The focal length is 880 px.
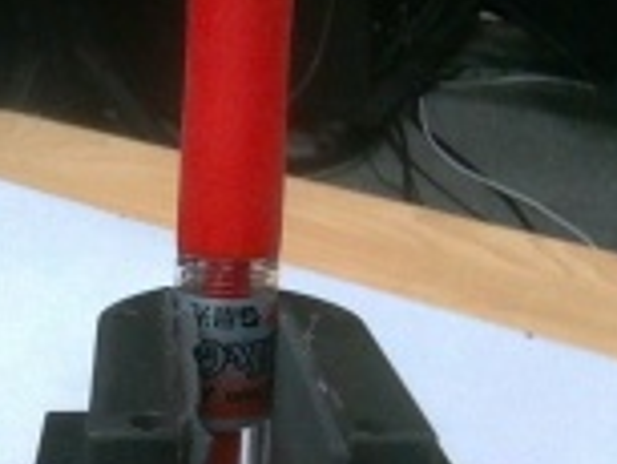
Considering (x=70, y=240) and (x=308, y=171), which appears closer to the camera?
(x=70, y=240)

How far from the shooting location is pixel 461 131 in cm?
183.4

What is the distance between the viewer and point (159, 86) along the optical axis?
161.0 centimetres

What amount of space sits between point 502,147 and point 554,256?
1375 millimetres

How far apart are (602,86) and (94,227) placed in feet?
4.764

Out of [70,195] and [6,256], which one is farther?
[70,195]

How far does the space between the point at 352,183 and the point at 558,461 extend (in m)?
1.388

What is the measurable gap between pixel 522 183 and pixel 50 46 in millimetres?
863

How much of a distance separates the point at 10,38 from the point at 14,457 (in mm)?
1227

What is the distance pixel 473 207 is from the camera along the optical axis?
160.5cm

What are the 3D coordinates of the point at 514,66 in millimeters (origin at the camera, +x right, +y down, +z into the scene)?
(430, -351, 2064)

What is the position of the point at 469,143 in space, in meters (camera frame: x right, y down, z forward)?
(0.297, -0.165, 1.793)

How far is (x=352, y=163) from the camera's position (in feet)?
5.715

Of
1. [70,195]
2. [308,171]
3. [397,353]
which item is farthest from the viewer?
[308,171]

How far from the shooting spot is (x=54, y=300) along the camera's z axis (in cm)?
37.9

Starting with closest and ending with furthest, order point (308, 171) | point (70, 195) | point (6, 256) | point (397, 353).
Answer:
point (397, 353)
point (6, 256)
point (70, 195)
point (308, 171)

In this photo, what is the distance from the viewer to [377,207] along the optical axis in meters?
0.474

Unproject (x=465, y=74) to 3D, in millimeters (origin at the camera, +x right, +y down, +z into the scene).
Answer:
(325, -333, 2034)

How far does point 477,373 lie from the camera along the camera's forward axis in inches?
13.36

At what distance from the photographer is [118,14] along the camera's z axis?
1556mm

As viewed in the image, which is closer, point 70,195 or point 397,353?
point 397,353

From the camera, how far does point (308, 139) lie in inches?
67.22

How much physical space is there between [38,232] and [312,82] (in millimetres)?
1230
